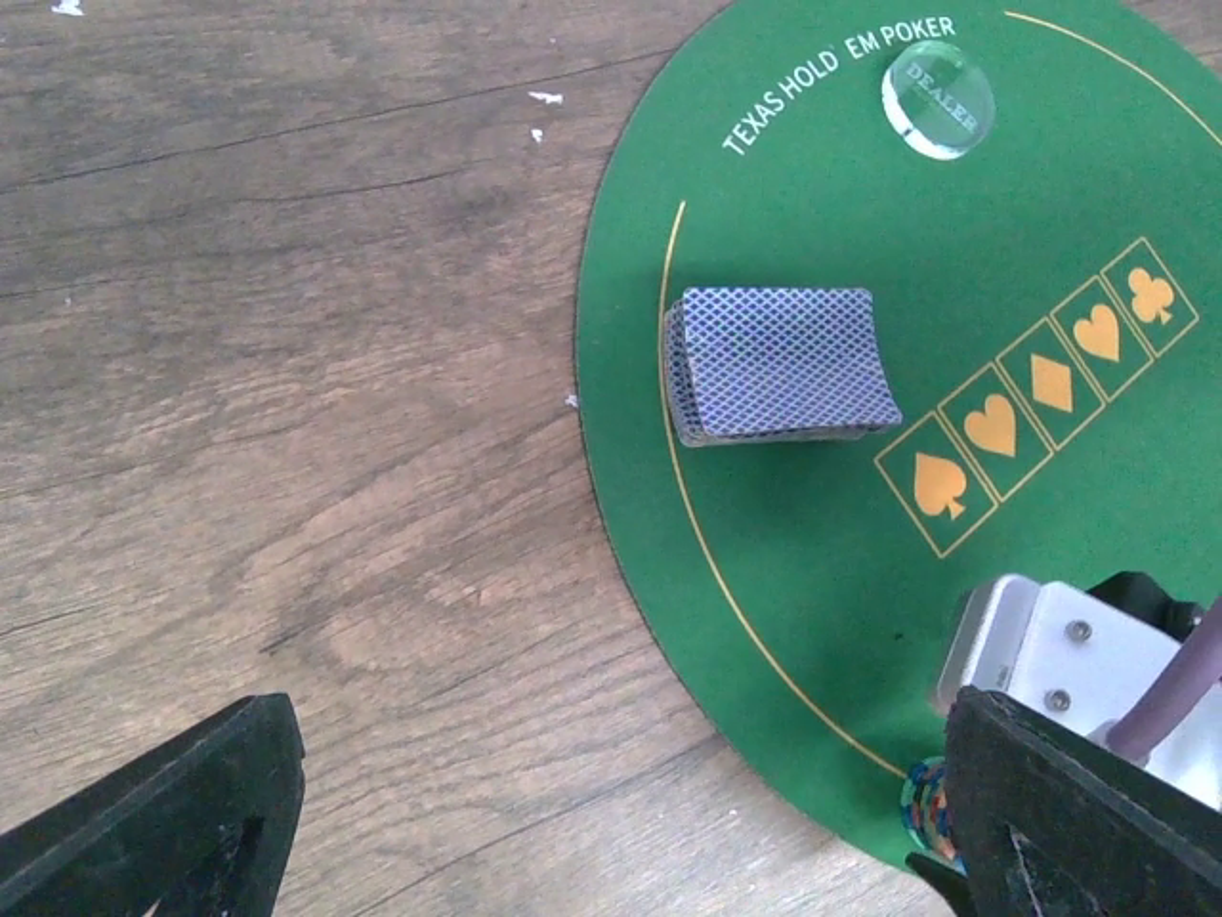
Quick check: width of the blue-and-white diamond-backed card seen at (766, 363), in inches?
Around 2.5 in.
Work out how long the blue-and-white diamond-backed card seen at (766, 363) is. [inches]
Around 3.6 in.
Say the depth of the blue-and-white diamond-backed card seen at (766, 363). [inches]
Around 11.8 in.
